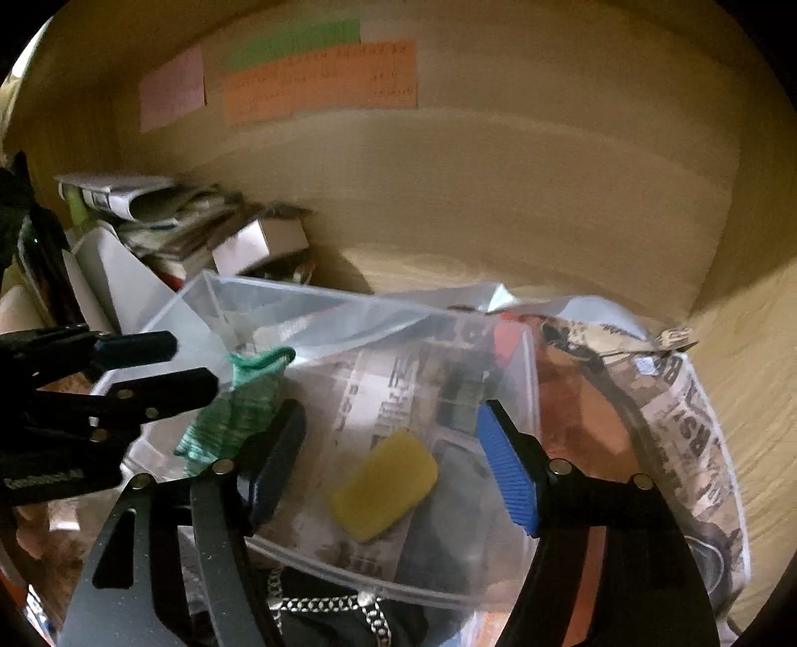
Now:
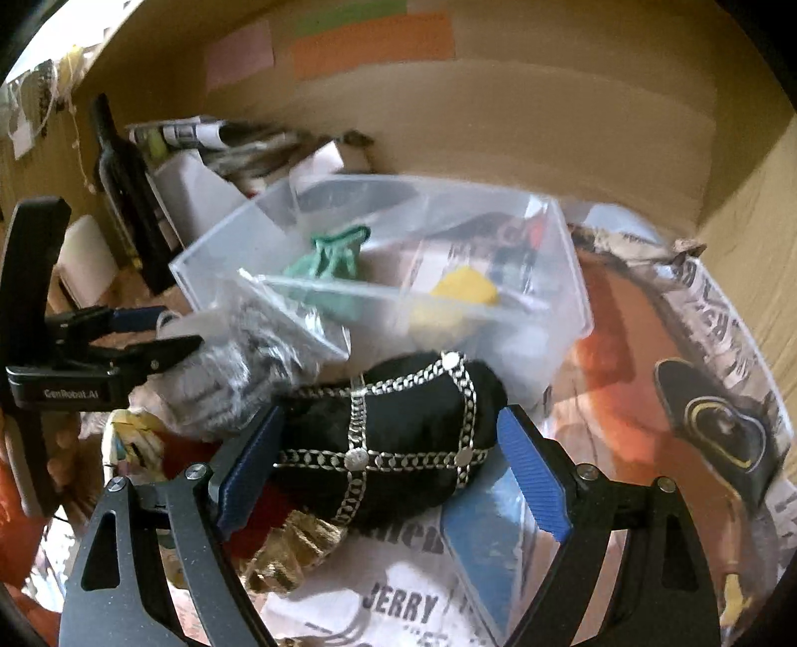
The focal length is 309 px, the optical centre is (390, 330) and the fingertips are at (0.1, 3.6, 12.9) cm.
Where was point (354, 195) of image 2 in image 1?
[283, 295]
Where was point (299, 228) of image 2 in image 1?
[222, 327]
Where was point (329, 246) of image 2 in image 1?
[246, 373]
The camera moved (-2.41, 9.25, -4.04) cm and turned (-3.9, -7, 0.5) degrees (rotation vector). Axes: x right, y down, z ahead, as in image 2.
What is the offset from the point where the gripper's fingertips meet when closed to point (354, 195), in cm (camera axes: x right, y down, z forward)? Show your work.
Same point in image 1: (283, 295)
Lens distortion: too large to triangulate
Estimated depth ≈ 27.9 cm
Right of the camera ≈ -3.5 cm
Down from the camera ≈ -13.2 cm
From the fingertips = (right, down, depth) - fingertips = (-3.5, -13.2, 27.9) - (0.1, 3.6, 12.9) = (-3.6, -16.8, 15.0) cm
Would closing now pinch that exact spot? no
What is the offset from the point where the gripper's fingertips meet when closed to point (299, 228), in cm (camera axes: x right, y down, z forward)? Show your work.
Same point in image 1: (222, 327)
Lens distortion: too large to triangulate
Estimated depth ≈ 30.6 cm
Right of the camera ≈ -9.7 cm
Down from the camera ≈ -10.9 cm
From the fingertips = (right, down, depth) - fingertips = (-9.7, -10.9, 30.6) - (0.1, 3.6, 12.9) = (-9.8, -14.5, 17.7) cm
Would closing now pinch that exact spot? no
